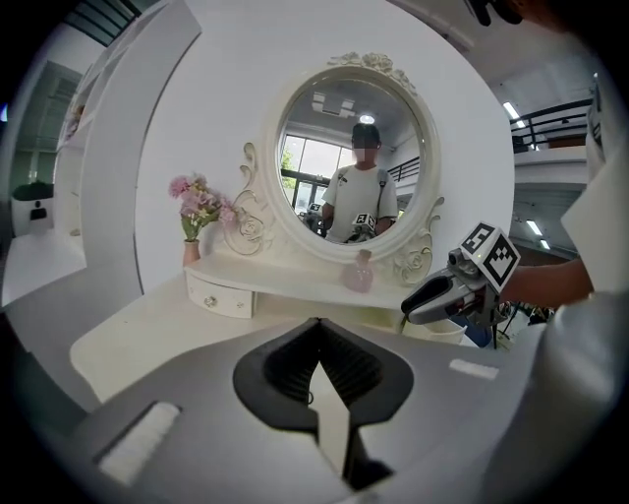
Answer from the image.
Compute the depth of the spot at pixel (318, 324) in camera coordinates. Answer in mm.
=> Approximately 100 millimeters.
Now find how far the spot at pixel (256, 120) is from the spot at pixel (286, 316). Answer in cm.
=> Somewhere around 52.2 centimeters.
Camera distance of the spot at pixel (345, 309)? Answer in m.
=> About 0.428 meters from the camera.
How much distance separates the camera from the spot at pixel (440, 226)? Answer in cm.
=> 40.6 centimeters, roughly.
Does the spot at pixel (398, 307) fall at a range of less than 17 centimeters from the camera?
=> No
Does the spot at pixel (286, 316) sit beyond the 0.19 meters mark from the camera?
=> Yes
